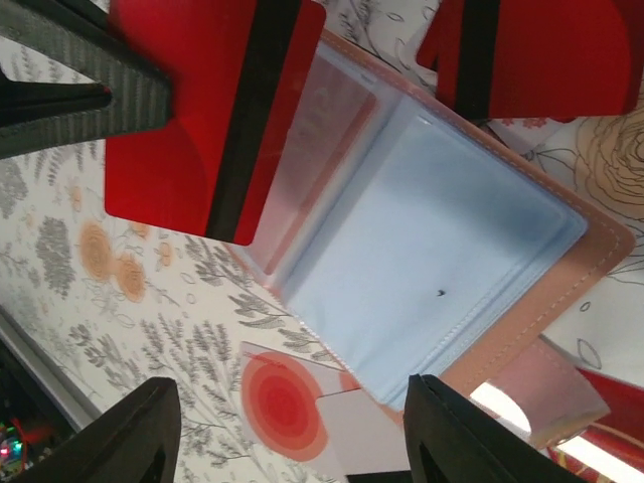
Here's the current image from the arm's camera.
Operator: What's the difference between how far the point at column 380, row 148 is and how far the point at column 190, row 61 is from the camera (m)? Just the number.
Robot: 0.036
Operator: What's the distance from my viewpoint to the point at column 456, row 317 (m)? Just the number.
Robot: 0.146
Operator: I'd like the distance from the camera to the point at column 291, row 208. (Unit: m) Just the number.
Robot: 0.175
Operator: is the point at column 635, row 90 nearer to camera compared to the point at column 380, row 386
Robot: yes
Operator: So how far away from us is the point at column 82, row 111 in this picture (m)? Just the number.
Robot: 0.114
